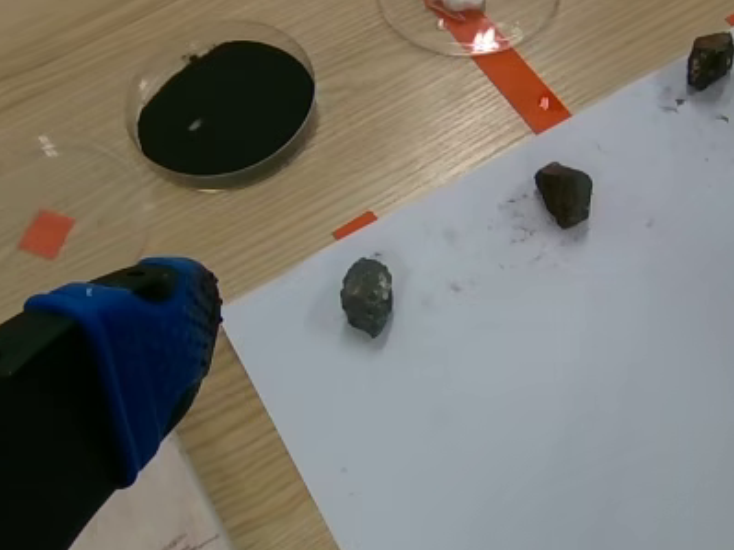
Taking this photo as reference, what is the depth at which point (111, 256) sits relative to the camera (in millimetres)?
315

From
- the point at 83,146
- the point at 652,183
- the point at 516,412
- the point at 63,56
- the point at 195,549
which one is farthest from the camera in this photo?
the point at 63,56

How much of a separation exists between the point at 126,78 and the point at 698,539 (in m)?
0.32

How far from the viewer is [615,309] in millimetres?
279

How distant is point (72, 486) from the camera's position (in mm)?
87

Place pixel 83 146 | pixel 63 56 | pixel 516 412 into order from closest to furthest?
1. pixel 516 412
2. pixel 83 146
3. pixel 63 56

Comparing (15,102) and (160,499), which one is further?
(15,102)

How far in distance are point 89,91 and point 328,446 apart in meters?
0.21

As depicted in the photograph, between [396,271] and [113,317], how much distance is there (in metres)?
0.21

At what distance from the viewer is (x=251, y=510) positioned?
0.26m

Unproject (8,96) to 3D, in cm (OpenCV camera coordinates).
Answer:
(-16.9, -8.4, 35.6)

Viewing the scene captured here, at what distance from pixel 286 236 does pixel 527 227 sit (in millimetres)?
101

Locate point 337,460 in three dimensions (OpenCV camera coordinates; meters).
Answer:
(-0.011, 0.069, 0.267)

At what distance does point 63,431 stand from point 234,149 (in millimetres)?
256

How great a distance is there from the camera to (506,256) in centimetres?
29.4

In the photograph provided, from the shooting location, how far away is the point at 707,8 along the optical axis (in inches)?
13.31

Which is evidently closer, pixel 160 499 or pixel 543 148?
pixel 160 499

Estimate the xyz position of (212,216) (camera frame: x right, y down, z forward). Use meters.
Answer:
(-0.066, -0.025, 0.318)

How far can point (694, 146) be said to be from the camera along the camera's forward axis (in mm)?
306

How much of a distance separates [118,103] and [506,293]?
20.2cm

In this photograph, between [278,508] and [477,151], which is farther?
[477,151]

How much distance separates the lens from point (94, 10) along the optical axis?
376 mm

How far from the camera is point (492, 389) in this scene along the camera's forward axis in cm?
27.2
